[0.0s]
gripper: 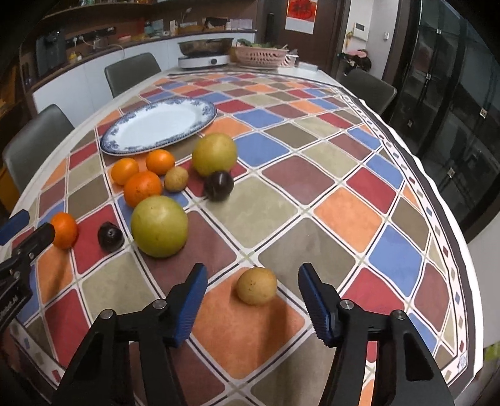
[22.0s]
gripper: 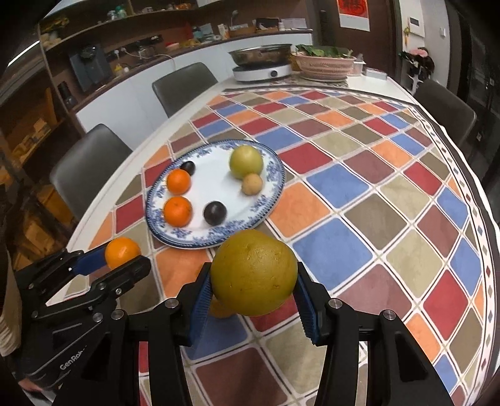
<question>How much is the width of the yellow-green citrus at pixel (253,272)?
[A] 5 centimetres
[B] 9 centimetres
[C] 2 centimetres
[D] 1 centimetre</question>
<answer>A</answer>
